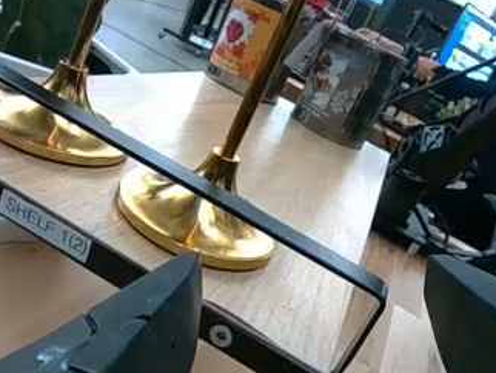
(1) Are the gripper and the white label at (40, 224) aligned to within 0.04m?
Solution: No
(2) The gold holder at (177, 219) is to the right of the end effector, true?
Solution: No
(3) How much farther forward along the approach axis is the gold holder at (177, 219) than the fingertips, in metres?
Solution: Looks like 0.072m.
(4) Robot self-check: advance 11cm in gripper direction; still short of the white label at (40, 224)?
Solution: No
